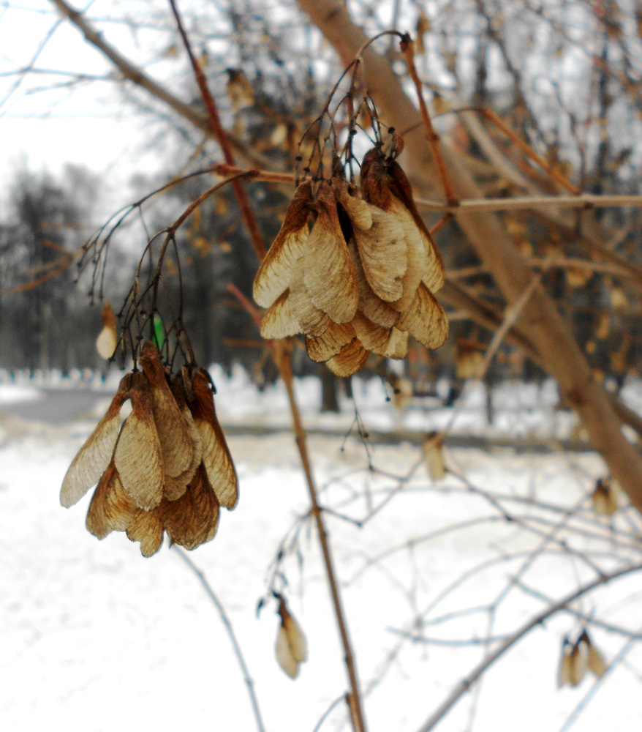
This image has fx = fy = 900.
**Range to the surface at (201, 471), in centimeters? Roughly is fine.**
20

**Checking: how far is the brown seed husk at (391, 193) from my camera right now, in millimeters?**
188

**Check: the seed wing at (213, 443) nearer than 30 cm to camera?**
yep

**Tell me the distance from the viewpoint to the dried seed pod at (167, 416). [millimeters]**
194

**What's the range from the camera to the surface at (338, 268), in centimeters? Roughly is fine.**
17

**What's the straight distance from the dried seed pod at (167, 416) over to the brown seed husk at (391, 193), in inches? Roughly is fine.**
3

